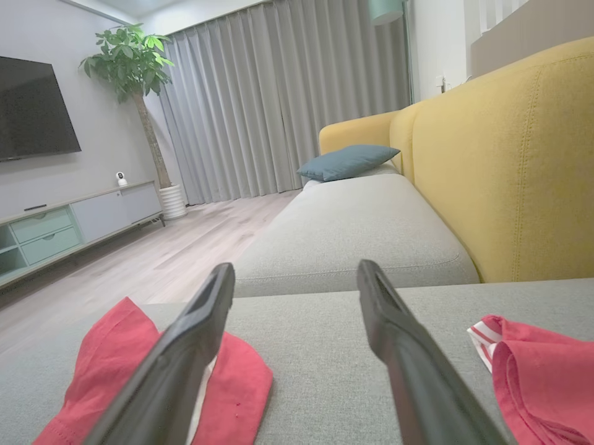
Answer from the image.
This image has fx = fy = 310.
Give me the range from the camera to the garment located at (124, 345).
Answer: Roughly 0.22 m.
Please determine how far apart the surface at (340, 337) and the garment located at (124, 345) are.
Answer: Roughly 0.22 m.
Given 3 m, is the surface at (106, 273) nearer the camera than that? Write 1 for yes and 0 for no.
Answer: 1
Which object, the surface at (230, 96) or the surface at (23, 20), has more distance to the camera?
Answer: The surface at (230, 96).
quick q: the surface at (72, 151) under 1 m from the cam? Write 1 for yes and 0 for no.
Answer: 0
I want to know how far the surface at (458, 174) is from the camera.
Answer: Roughly 0.73 m.
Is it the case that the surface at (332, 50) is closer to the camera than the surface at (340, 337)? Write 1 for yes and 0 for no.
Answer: 0
